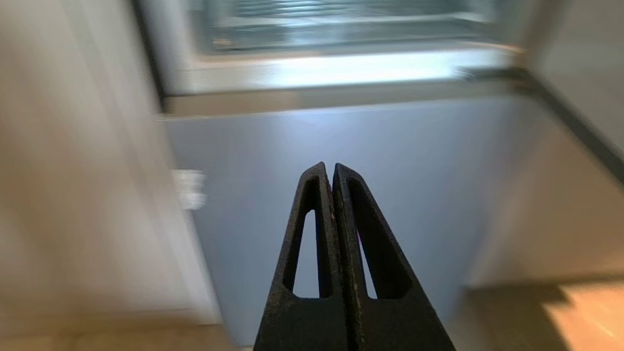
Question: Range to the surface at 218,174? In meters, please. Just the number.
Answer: 0.674

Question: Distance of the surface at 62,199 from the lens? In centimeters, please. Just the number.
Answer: 79.2

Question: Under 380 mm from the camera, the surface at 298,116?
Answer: No.

